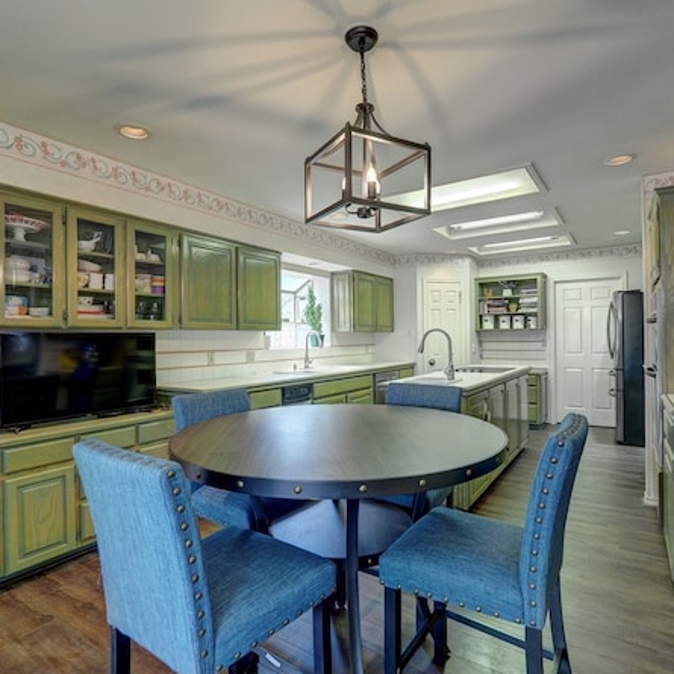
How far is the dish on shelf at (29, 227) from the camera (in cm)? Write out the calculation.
Endpoints: (4, 215), (49, 226)
Actual span ≈ 26.4 cm
Span in pixels = sqrt((49 - 4)^2 + (226 - 215)^2) = 46 px
Focal length ≈ 440 px
Distance = focal length * actual span / span in pixels = 440 * 26.4 / 46 = 252.5 cm
